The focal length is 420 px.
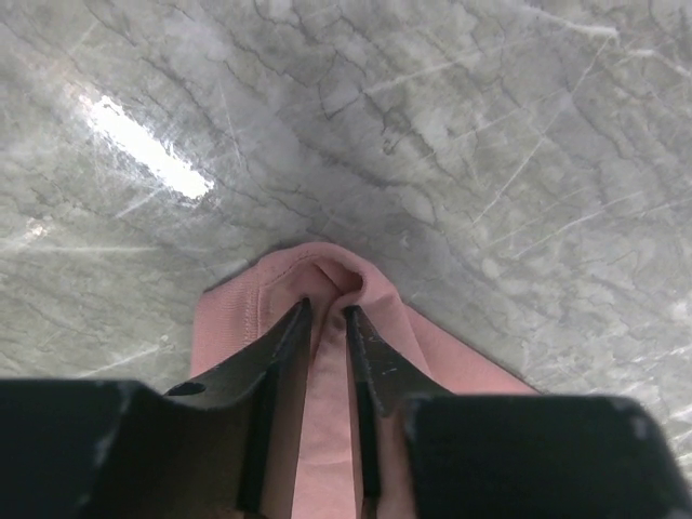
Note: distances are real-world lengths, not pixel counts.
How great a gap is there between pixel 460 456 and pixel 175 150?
0.119 m

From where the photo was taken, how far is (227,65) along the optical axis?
0.376ft

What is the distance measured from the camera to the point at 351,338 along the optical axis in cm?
11.5

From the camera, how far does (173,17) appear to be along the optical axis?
0.108 m

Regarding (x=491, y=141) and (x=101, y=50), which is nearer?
(x=101, y=50)

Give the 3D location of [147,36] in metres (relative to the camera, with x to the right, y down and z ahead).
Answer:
(-0.051, -0.059, 0.109)

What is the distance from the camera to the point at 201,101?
0.387 feet

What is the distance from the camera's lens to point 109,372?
6.15 inches

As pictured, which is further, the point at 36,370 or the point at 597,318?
the point at 597,318

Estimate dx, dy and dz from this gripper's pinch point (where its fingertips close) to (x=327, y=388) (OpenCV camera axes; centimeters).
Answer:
(-0.1, 3.2, 1.9)

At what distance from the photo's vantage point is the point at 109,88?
0.372 ft

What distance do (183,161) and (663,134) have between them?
0.513 ft

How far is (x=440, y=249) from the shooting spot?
15.0cm

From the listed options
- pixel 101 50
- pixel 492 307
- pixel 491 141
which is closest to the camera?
pixel 101 50

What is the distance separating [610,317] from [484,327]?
0.056 m

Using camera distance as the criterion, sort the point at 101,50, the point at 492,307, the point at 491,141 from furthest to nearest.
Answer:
1. the point at 492,307
2. the point at 491,141
3. the point at 101,50

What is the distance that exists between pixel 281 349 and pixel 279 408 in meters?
0.020

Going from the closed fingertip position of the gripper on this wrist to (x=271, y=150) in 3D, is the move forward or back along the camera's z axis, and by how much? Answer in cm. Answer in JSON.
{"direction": "back", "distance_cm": 2.2}

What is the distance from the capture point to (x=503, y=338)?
174 mm

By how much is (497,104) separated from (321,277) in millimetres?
79

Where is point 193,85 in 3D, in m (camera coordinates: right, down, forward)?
(-0.042, -0.049, 0.116)

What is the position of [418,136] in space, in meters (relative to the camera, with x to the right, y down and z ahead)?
(0.023, -0.039, 0.130)

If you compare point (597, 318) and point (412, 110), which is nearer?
point (412, 110)

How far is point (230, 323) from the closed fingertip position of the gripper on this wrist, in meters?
0.035

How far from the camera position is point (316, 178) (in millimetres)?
133

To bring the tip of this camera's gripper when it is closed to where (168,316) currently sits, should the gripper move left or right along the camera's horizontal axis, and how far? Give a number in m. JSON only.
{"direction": "left", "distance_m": 0.056}
